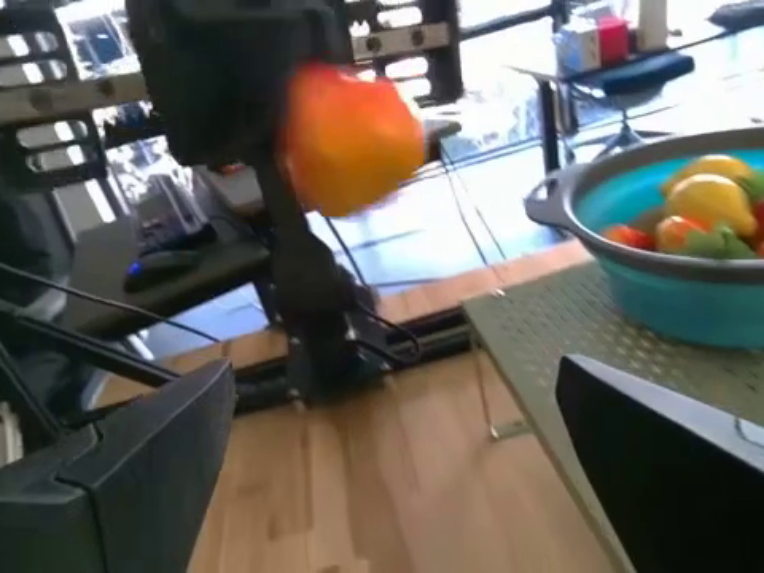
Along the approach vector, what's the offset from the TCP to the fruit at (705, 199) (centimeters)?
Along where the gripper points, the separation between its tips and the fruit at (705, 199) is 21.0 cm.
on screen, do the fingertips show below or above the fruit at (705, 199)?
The fingertips appear below the fruit at (705, 199) in the shot.
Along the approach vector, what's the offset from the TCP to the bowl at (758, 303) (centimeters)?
Along where the gripper points, the separation between its tips and the bowl at (758, 303) is 14.3 cm.
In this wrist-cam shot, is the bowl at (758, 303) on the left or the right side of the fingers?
To bring the tool in line with the bowl at (758, 303), nudge it right.
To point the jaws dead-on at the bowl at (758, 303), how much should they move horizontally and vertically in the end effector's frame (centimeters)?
Aligning the claw with the bowl at (758, 303) in the gripper's own frame takes 19.2 cm right and 4.3 cm down.
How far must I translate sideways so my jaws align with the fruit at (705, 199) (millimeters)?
Taken left-right from the claw, the fruit at (705, 199) is located 198 mm right.
